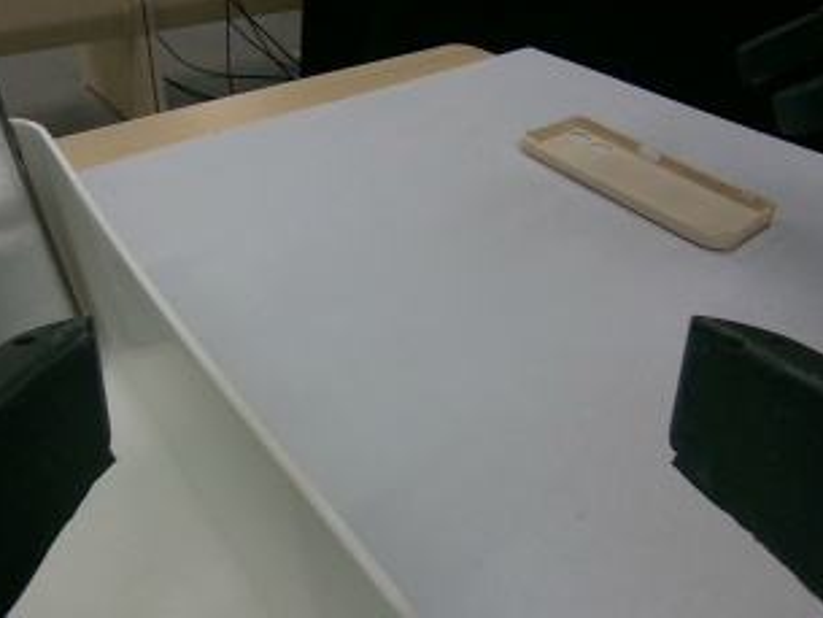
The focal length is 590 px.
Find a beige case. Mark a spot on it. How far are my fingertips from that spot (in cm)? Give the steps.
Where the fingertips would meet: pixel (392, 333), depth ≈ 11.4 cm
Beige case: pixel (705, 209), depth ≈ 40.1 cm
Forward = object depth - fingertip depth = 40.1 - 11.4 = 28.7 cm
Right of the fingertips ≈ 24.1 cm
Down from the fingertips ≈ -6.6 cm
Straight-line distance = sqrt(forward^2 + right^2 + down^2) = sqrt(28.7^2 + 24.1^2 + (-6.6)^2) = 38.1 cm
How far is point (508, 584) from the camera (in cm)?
20.7
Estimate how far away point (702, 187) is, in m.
0.419
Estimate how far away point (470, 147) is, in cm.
45.9
